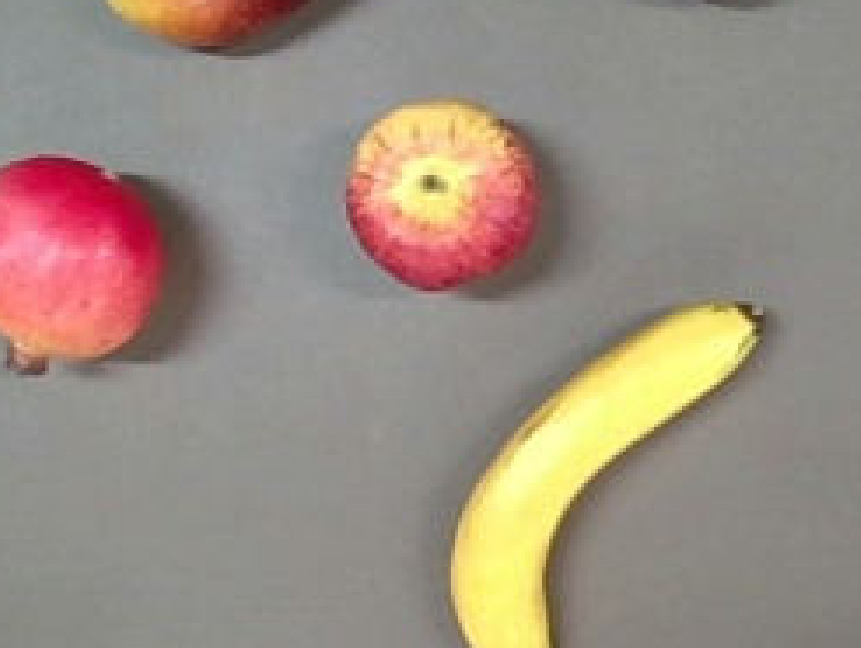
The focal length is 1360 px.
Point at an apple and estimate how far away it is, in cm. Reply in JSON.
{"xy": [442, 201], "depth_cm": 51.1}
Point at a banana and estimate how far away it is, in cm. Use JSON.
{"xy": [526, 492], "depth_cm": 55.1}
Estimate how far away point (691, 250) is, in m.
0.572
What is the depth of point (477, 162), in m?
0.509
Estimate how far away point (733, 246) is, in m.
0.571
